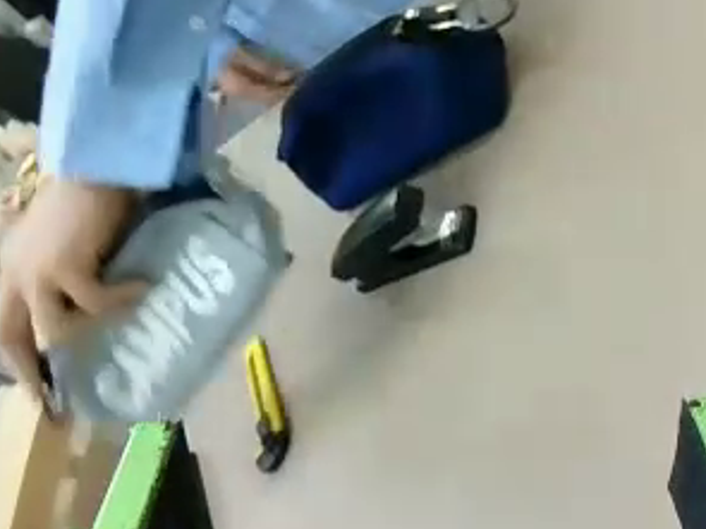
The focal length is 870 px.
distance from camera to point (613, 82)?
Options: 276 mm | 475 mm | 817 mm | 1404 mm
475 mm
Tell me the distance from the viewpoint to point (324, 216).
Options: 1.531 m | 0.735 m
0.735 m
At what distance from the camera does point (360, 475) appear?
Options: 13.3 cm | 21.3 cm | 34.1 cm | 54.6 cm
54.6 cm
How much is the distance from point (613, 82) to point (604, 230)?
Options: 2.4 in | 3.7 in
3.7 in
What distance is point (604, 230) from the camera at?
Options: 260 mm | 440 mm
440 mm
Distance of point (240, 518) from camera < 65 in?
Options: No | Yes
Yes
